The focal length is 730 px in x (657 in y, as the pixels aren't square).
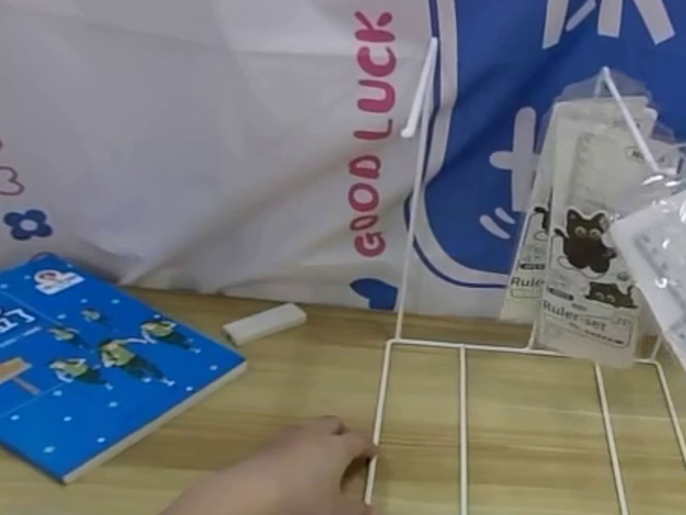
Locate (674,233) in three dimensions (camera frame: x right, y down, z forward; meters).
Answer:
(0.148, -0.015, 0.314)

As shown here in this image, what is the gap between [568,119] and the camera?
468 mm

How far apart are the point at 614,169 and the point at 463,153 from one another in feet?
0.488

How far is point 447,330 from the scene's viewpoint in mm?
661

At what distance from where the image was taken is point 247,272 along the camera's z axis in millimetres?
694

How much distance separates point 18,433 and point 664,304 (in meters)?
0.443

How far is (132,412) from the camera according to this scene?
22.79 inches

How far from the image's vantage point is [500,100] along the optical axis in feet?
1.814

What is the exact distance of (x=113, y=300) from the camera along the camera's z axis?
0.682 meters

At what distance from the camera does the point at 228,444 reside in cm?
56.2

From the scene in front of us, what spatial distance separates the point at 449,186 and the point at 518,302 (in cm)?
12.2

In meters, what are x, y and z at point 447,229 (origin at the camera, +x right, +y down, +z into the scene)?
(0.090, -0.029, 0.657)

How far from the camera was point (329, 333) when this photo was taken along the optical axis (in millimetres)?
664

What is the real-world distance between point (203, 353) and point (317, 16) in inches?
11.52

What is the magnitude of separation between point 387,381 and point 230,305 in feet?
0.562

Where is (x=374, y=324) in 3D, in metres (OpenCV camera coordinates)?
(0.027, 0.066, 0.674)

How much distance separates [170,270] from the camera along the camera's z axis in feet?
2.364
